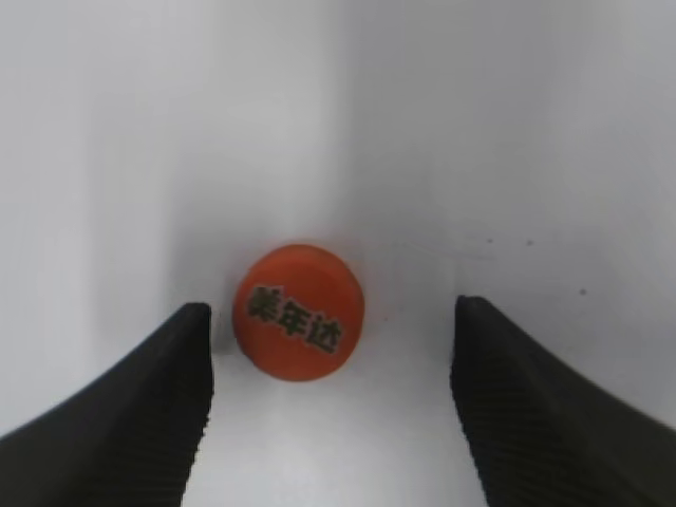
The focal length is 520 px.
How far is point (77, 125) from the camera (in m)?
0.119
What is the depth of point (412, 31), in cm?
11.1
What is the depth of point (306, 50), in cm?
11.3
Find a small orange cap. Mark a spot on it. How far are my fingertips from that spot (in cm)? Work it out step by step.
Where the fingertips would meet: at (335, 343), depth ≈ 12.1 cm
Small orange cap: at (299, 300), depth ≈ 10.0 cm
Forward = object depth - fingertip depth = 10.0 - 12.1 = -2.1 cm
Right of the fingertips ≈ -0.7 cm
Down from the fingertips ≈ -1.3 cm
Straight-line distance = √(forward² + right² + down²) = √((-2.1)² + (-0.7)² + (-1.3)²) = 2.6 cm
